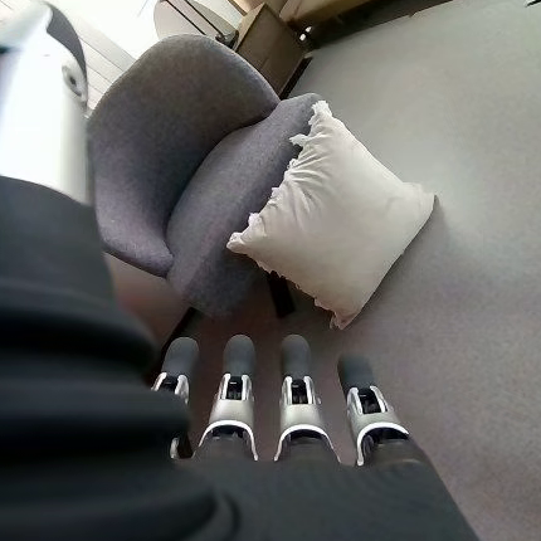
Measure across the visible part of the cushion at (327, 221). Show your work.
True size ≈ 37.1 cm
Edge pixels: (286, 278), (374, 158)
Size in the image = √((374 - 286)² + (278 - 158)²) = 149 px
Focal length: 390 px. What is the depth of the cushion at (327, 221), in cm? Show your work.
Depth = focal length · true size / size in the image = 390 · 37.1 / 149 = 97.1 cm
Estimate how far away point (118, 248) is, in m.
1.147
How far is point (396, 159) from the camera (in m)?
1.335
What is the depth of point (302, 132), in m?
1.070
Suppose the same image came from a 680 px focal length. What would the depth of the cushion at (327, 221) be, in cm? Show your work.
Depth = focal length · true size / size in the image = 680 · 37.1 / 149 = 169.3 cm
